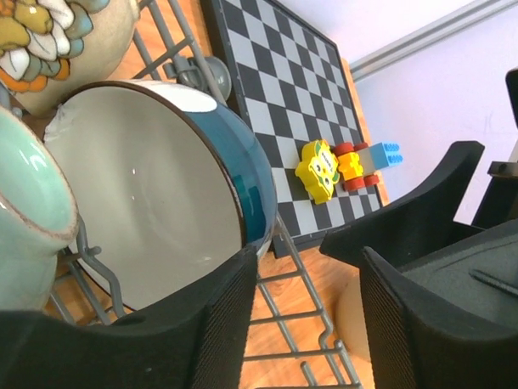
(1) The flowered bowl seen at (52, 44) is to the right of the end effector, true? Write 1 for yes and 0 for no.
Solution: 0
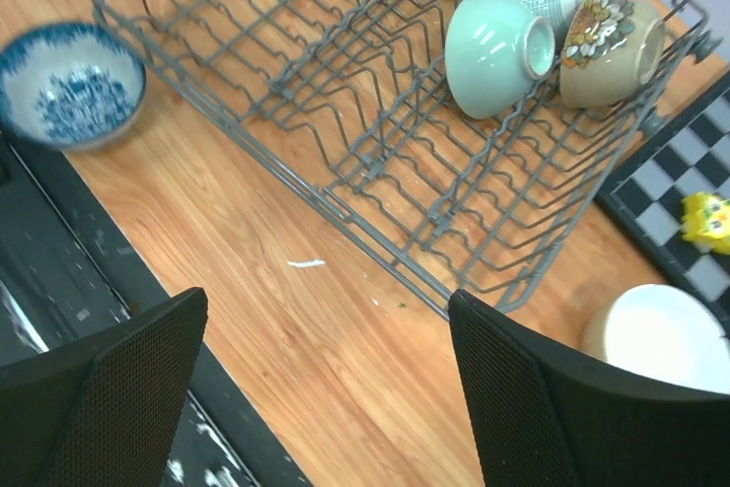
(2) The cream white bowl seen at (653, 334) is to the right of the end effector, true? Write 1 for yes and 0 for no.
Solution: 1
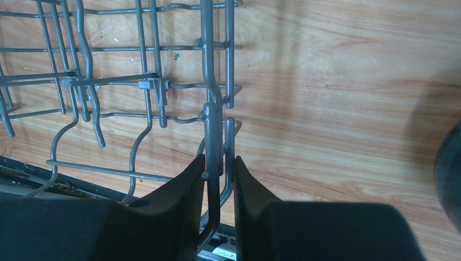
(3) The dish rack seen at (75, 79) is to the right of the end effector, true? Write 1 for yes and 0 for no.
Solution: 0
